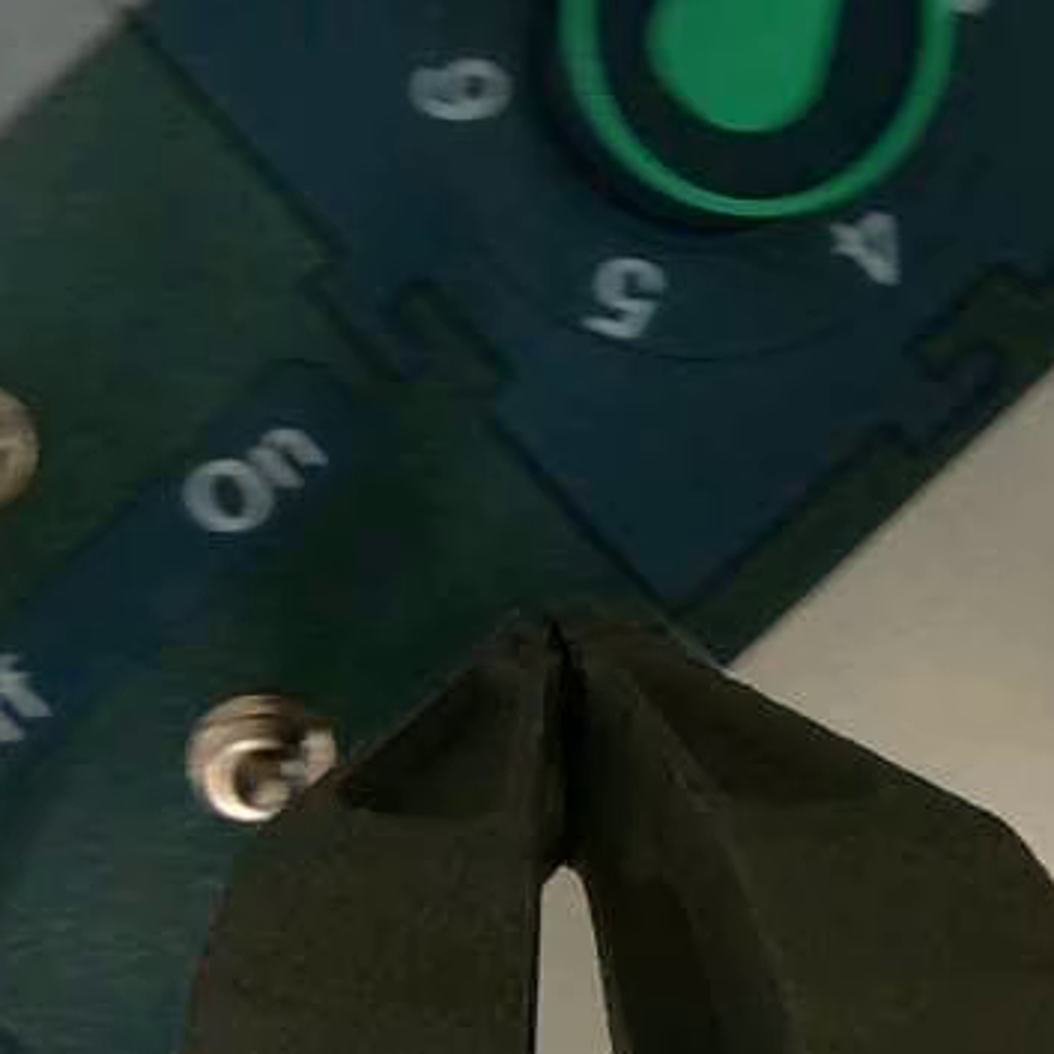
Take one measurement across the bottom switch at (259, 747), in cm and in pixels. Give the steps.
Physical span ≈ 1.7 cm
Edge pixels: (202, 798), (303, 710)
Span in the image = √((303 - 202)² + (798 - 710)²) = 134 px
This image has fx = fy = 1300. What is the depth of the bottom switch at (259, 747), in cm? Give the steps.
Depth = focal length × physical span / span in the image = 1300 × 1.7 / 134 = 16.5 cm
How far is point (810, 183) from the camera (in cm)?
14.1
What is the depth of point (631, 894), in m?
0.111
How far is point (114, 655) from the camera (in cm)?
16.1
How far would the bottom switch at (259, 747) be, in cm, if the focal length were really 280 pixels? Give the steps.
Depth = focal length × physical span / span in the image = 280 × 1.7 / 134 = 3.6 cm
